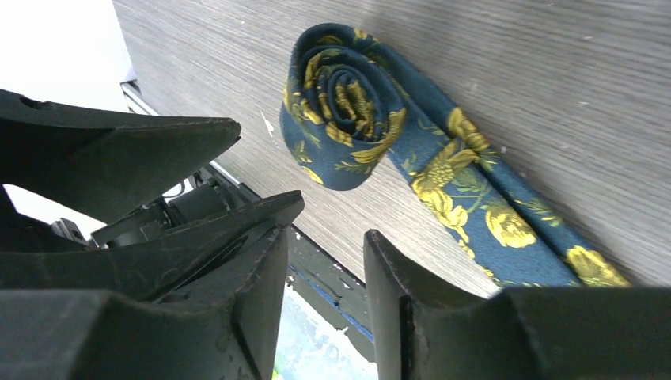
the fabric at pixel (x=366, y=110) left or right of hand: right
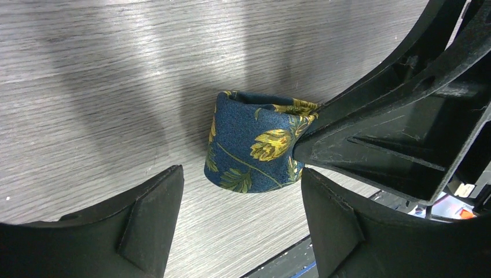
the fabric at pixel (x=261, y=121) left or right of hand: right
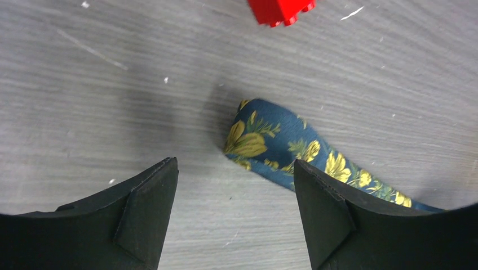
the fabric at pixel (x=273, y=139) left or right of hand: right
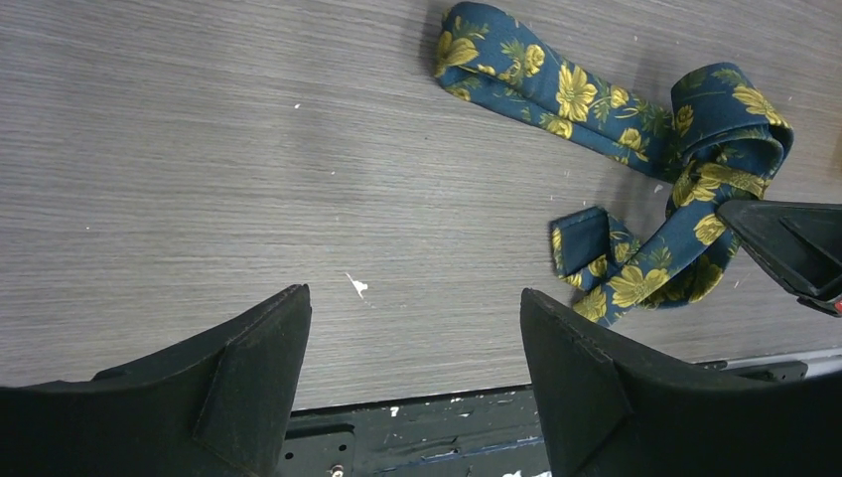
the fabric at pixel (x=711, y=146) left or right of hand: right
